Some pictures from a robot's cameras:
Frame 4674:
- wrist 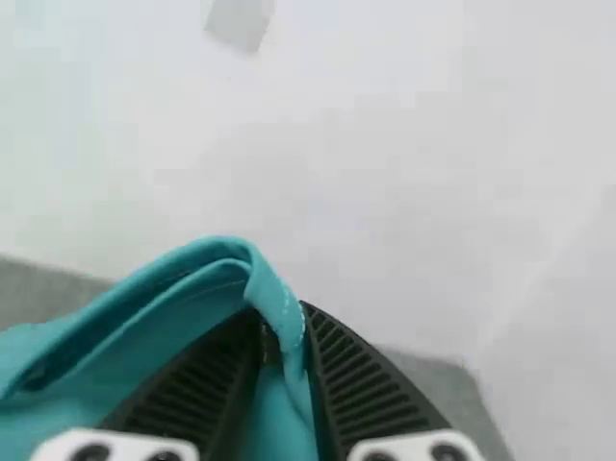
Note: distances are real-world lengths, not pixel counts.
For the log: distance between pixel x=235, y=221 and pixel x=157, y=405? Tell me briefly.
The distance separating pixel x=235, y=221 and pixel x=157, y=405 is roughly 49.1 cm.
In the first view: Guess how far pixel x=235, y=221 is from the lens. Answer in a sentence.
The distance from the camera to pixel x=235, y=221 comes out to 56.8 cm.
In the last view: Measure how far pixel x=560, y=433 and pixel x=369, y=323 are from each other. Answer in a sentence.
A straight line from pixel x=560, y=433 to pixel x=369, y=323 would be 28.6 cm long.
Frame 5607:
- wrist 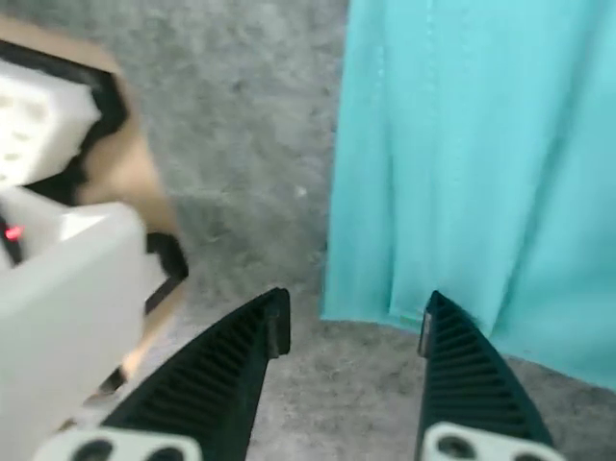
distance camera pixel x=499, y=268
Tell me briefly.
The distance from the camera to pixel x=499, y=268 is 12.5 cm.
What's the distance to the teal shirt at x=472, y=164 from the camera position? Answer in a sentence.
Relative to the camera, the teal shirt at x=472, y=164 sits at a depth of 11.5 cm.
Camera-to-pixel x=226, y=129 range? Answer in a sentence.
From where the picture was taken, pixel x=226, y=129 is about 12.6 cm away.
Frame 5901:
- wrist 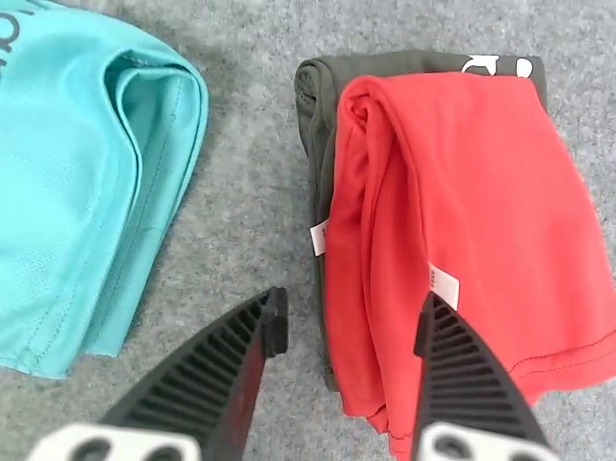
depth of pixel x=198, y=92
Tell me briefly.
Pixel x=198, y=92 lies at roughly 19.5 cm from the camera.
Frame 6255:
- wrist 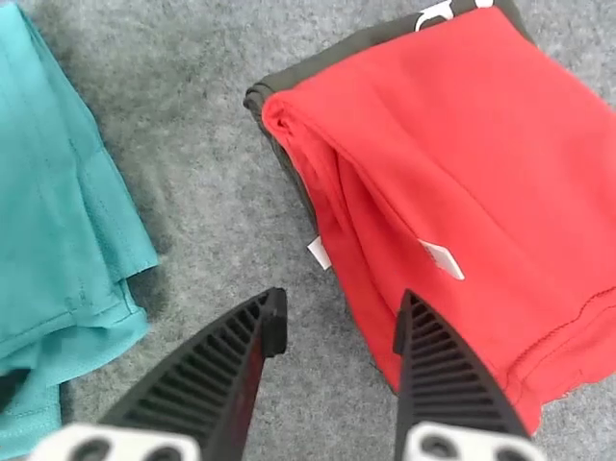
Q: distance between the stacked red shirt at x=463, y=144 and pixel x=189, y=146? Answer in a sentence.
The stacked red shirt at x=463, y=144 and pixel x=189, y=146 are 12.9 cm apart.
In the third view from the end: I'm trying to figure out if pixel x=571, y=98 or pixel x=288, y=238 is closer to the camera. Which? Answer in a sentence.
Measured from the camera, the closer of pixel x=571, y=98 and pixel x=288, y=238 is pixel x=571, y=98.
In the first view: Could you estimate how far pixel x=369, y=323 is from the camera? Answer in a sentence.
From where the picture was taken, pixel x=369, y=323 is about 68.5 cm away.
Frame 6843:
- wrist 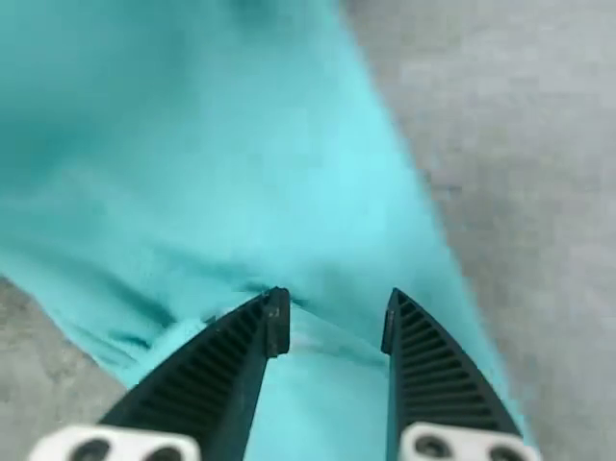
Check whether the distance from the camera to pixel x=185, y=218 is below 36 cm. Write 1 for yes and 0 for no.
1
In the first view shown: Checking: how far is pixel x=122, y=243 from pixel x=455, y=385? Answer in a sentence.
A straight line from pixel x=122, y=243 to pixel x=455, y=385 would be 52.9 cm long.
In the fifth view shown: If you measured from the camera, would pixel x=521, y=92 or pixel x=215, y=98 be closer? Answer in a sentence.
Of pixel x=215, y=98 and pixel x=521, y=92, the one nearer the lens is pixel x=215, y=98.
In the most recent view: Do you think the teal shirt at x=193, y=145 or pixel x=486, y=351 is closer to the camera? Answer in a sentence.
Of pixel x=486, y=351 and the teal shirt at x=193, y=145, the one nearer the lens is the teal shirt at x=193, y=145.
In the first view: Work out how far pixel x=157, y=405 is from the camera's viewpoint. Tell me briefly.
The depth at pixel x=157, y=405 is 8.5 cm.
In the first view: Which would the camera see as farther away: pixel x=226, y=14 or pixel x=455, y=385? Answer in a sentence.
Given pixel x=226, y=14 and pixel x=455, y=385, the farther one from the lens is pixel x=455, y=385.
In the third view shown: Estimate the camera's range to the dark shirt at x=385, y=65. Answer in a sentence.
Relative to the camera, the dark shirt at x=385, y=65 sits at a depth of 20.5 cm.
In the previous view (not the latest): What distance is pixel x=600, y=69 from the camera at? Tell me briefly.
Looking through the camera, pixel x=600, y=69 is about 24.2 cm away.
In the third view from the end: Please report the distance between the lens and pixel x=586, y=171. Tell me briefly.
The photo places pixel x=586, y=171 at a depth of 27.3 cm.
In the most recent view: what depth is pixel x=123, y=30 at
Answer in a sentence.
From where the picture was taken, pixel x=123, y=30 is about 15.2 cm away.
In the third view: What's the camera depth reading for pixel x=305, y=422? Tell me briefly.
The depth of pixel x=305, y=422 is 22.6 cm.
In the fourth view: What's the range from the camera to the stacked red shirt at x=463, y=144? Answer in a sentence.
The photo places the stacked red shirt at x=463, y=144 at a depth of 18.2 cm.
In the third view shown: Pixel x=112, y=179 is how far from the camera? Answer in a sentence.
Judging by eye, pixel x=112, y=179 is 18.3 cm from the camera.
